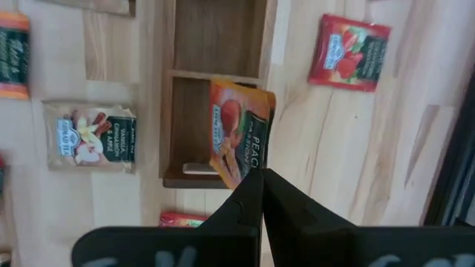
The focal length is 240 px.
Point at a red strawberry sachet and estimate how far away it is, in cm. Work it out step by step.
Position in the image: (349, 58)
Edge pixels: (342, 88), (356, 21)
Apparent size = sqrt((356 - 342)**2 + (88 - 21)**2) = 68 px
True size ~ 6.5 cm
Distance from the camera = focal length * true size / apparent size = 240 * 6.5 / 68 = 22.9 cm
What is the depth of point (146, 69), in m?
0.211
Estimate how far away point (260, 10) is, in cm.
18.1
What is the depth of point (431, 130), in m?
0.285
